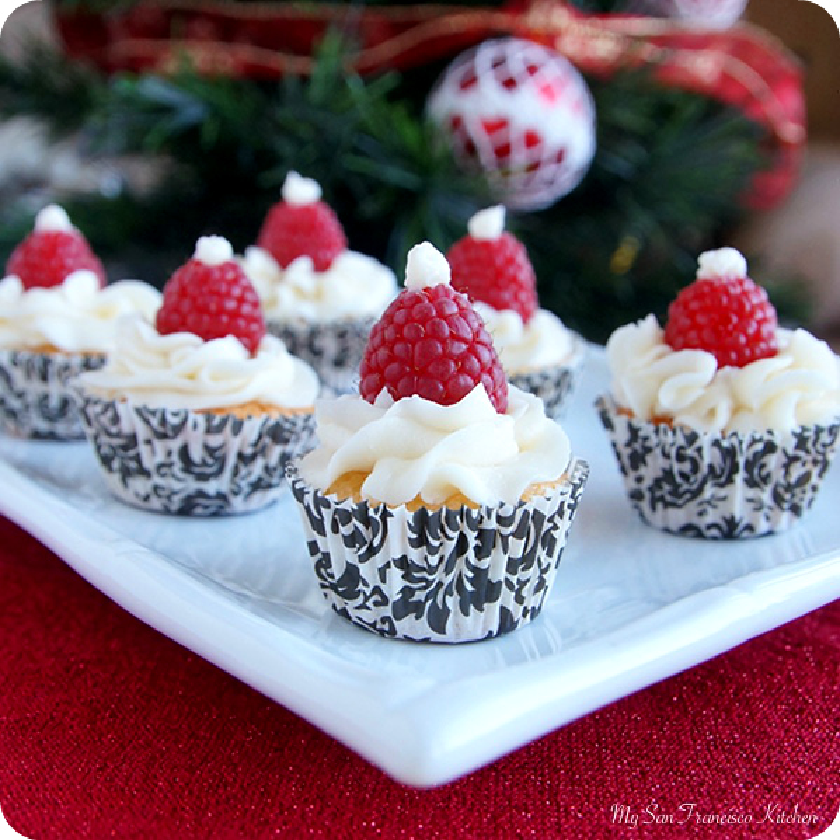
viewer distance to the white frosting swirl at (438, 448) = 0.26 meters
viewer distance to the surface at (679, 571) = 0.30 meters
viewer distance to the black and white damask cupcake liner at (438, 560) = 0.27 meters
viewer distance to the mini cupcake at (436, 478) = 0.26 meters
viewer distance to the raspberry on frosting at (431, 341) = 0.26 meters
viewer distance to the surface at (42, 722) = 0.26 meters
